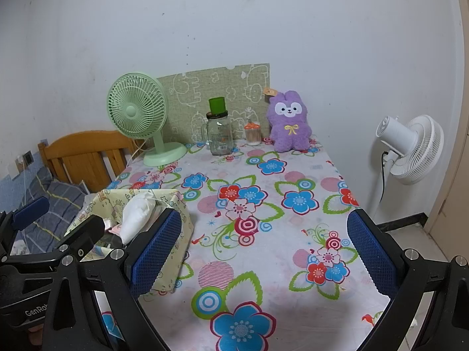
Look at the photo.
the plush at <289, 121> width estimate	12.7 cm
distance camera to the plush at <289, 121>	65.0 cm
